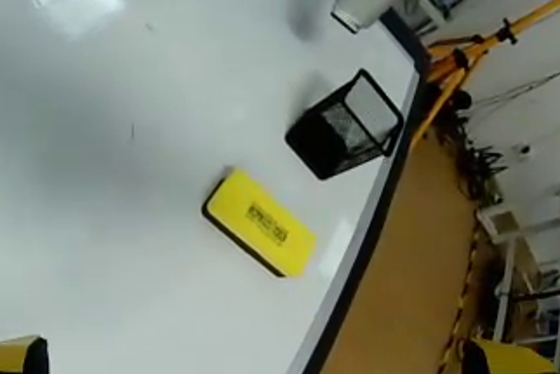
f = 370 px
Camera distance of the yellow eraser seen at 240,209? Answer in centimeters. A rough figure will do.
33
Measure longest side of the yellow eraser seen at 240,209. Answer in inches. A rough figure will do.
4
